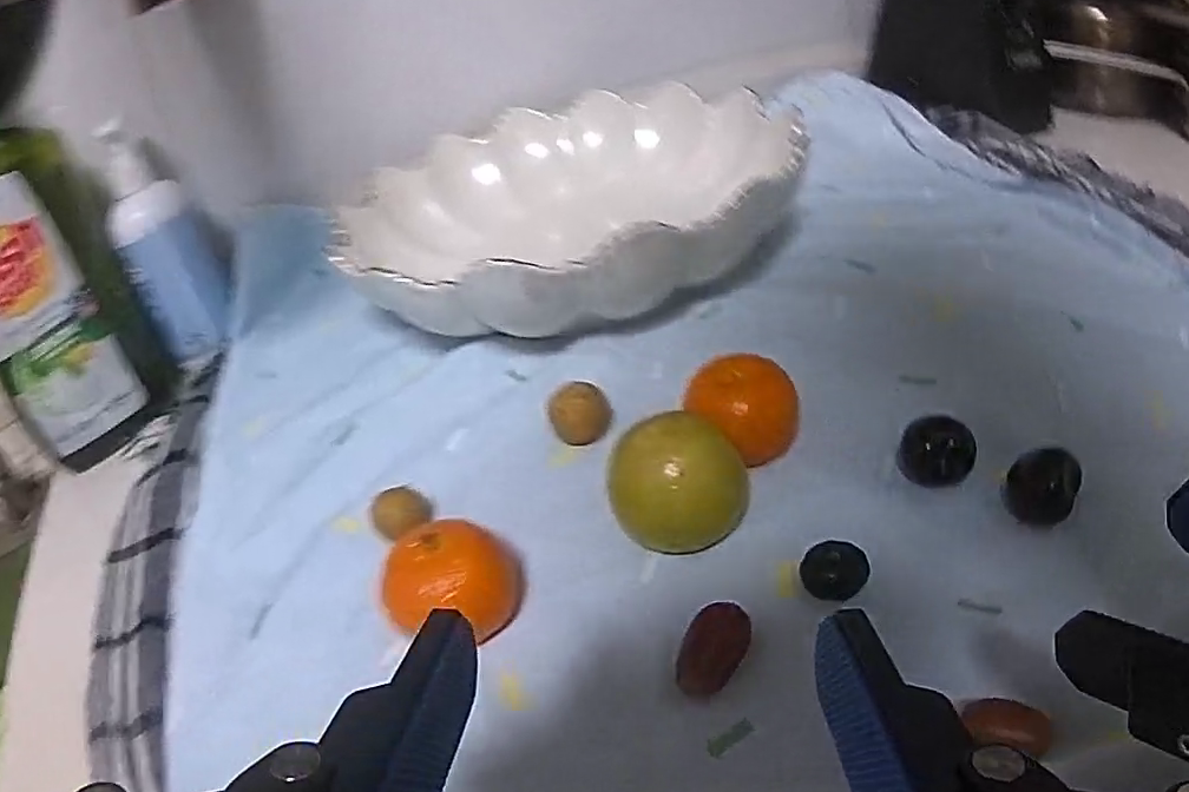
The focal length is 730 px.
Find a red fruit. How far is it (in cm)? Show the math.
Location: (714, 647)
Opposite edges: (684, 694), (739, 606)
Size in the image = √((739 − 684)² + (694 − 606)²) = 104 px
Physical size ≈ 3.1 cm
Distance = focal length × physical size / size in the image = 730 × 3.1 / 104 = 21.8 cm
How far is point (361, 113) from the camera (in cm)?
46.3
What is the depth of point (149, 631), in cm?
25.7
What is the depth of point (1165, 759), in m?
0.15
